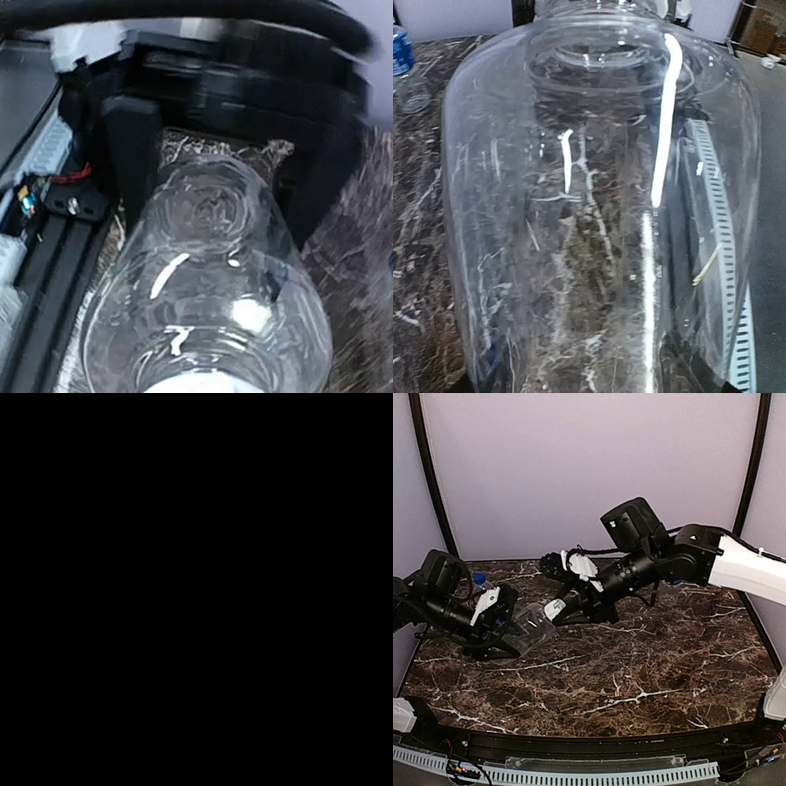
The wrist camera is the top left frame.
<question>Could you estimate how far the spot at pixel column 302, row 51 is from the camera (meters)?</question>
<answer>0.084 m</answer>
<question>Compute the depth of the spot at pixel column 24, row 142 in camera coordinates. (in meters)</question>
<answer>0.523 m</answer>
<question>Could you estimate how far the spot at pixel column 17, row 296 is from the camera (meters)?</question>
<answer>0.407 m</answer>
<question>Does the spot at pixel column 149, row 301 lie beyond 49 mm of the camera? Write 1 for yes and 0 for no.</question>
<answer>1</answer>
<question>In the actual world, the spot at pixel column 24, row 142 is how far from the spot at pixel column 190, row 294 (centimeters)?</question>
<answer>47.2 cm</answer>
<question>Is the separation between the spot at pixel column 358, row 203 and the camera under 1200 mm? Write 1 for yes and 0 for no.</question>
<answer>1</answer>
